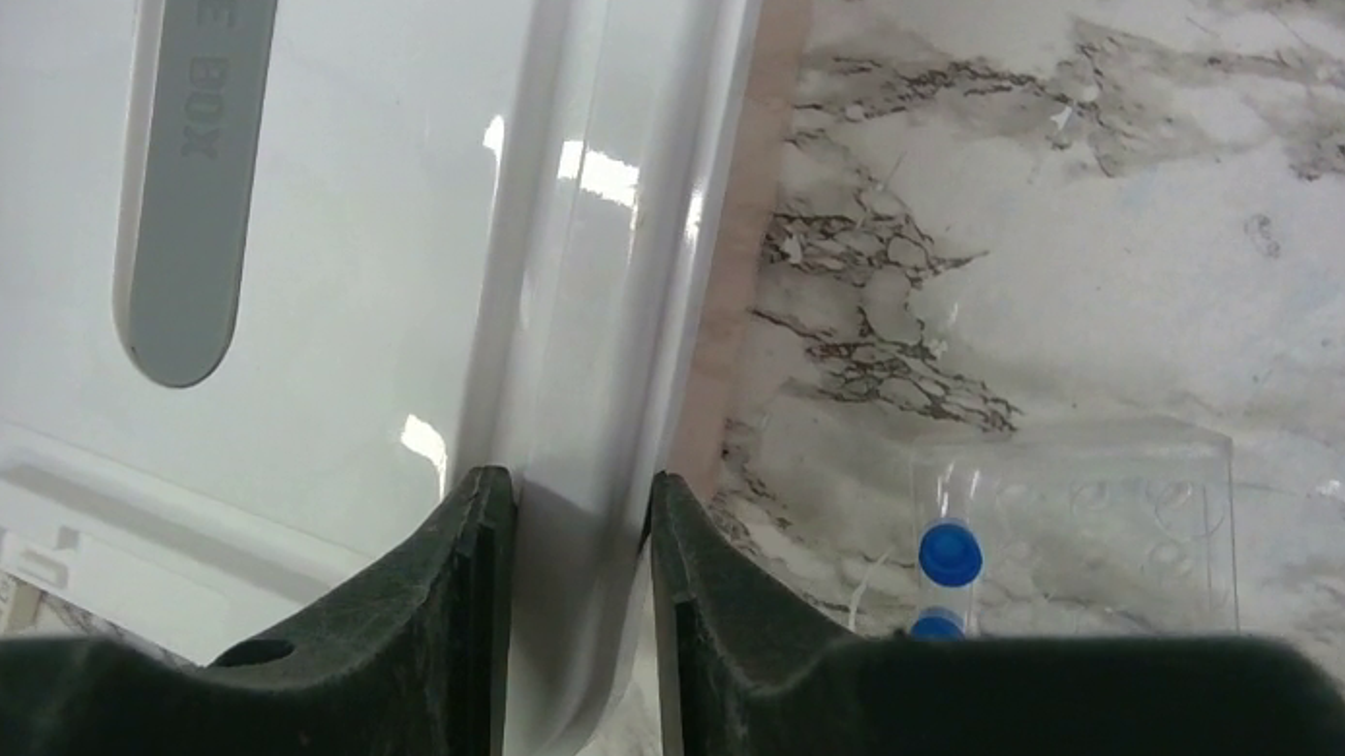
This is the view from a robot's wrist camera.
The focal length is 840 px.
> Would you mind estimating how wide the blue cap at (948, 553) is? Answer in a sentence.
My estimate is 13 mm.
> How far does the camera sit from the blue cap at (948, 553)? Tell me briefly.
About 179 mm.
